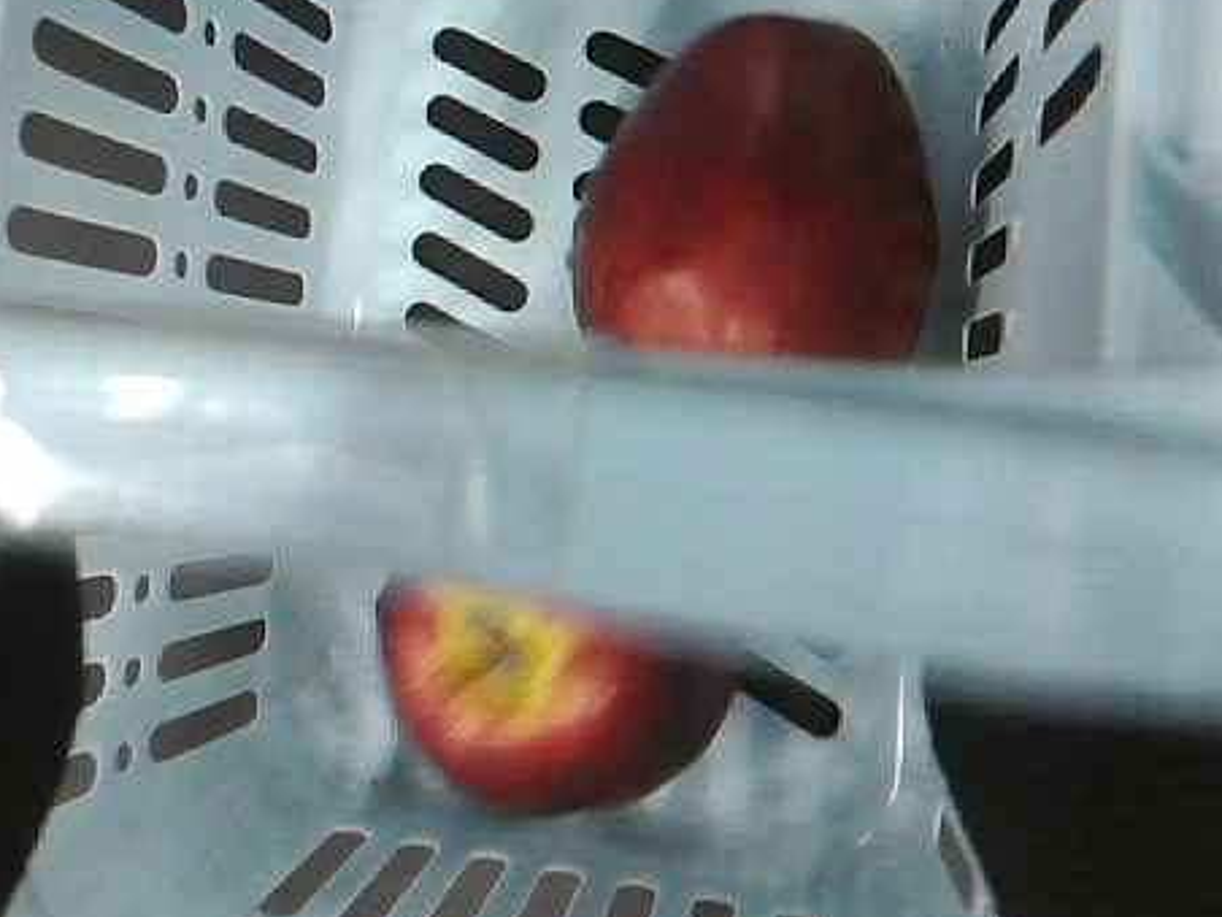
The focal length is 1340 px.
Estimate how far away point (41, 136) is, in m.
0.244
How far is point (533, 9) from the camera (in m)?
0.343
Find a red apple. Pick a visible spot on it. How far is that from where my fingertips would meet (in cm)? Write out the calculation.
Where the fingertips would meet: at (504, 600), depth ≈ 12.0 cm
Red apple: at (547, 707), depth ≈ 24.9 cm
Ahead = object depth − fingertip depth = 24.9 − 12.0 = 12.9 cm
Right of the fingertips ≈ 0.8 cm
Down from the fingertips ≈ 5.2 cm
Distance = √(ahead² + right² + down²) = √(12.9² + 0.8² + 5.2²) = 13.9 cm
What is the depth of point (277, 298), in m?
0.320
